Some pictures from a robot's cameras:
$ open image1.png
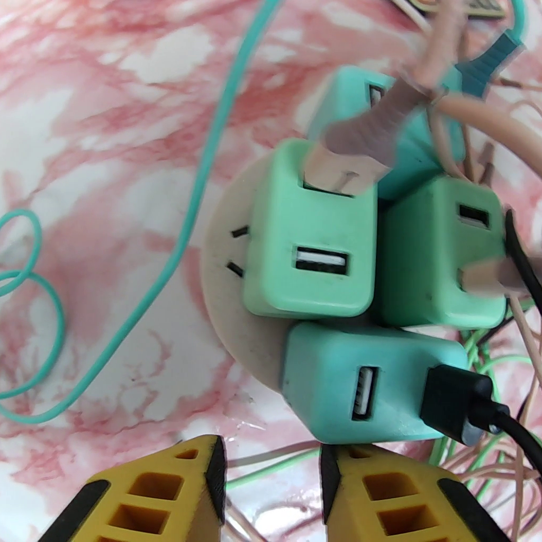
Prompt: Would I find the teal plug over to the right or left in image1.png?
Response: right

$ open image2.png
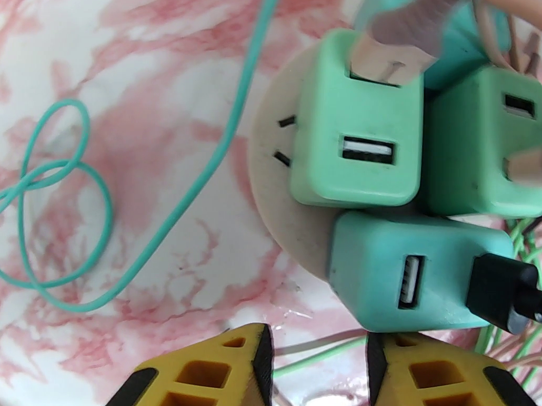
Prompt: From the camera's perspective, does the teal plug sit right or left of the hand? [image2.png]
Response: right

